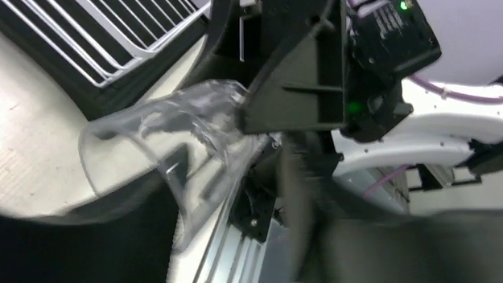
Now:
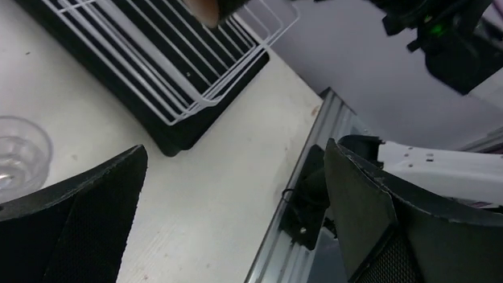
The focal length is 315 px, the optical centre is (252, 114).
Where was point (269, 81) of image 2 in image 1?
hidden
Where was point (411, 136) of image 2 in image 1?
hidden
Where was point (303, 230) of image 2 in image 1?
[253, 222]
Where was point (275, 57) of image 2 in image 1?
hidden
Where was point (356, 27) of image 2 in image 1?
hidden
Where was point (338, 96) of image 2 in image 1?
hidden
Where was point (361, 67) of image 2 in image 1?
hidden
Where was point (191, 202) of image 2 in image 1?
hidden
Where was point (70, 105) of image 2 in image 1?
out of view
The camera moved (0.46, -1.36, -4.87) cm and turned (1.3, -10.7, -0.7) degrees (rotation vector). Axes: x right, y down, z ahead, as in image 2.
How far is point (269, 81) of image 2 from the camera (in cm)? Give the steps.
In image 1: hidden, so can't triangulate
Estimated depth ≈ 65.3 cm
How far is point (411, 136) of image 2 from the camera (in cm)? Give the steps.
In image 1: hidden, so can't triangulate
Estimated depth ≈ 76.5 cm
